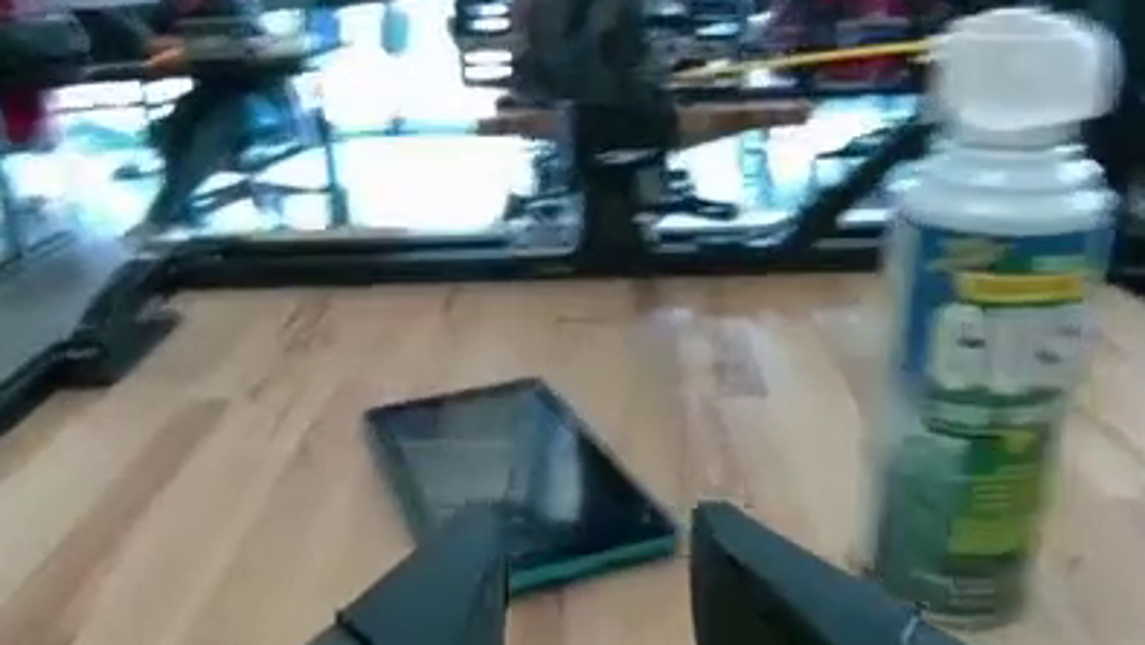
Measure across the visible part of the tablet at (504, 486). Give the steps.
Real size ≈ 11.2 cm
Edge pixels: (404, 512), (615, 459)
Size in the image = √((615 − 404)² + (512 − 459)²) = 218 px
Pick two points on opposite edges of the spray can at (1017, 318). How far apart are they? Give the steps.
Real size ≈ 6.1 cm
Edge pixels: (894, 305), (1088, 327)
Size in the image = √((1088 − 894)² + (327 − 305)²) = 195 px
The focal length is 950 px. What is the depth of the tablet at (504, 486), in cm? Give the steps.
Depth = focal length × real size / size in the image = 950 × 11.2 / 218 = 48.8 cm
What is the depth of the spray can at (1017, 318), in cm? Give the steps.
Depth = focal length × real size / size in the image = 950 × 6.1 / 195 = 29.7 cm
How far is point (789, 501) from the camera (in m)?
0.44
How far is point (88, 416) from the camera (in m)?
0.59
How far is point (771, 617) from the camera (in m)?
0.08
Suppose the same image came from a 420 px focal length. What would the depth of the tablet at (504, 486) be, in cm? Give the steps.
Depth = focal length × real size / size in the image = 420 × 11.2 / 218 = 21.6 cm
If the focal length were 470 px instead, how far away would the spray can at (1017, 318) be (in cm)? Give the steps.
Depth = focal length × real size / size in the image = 470 × 6.1 / 195 = 14.7 cm
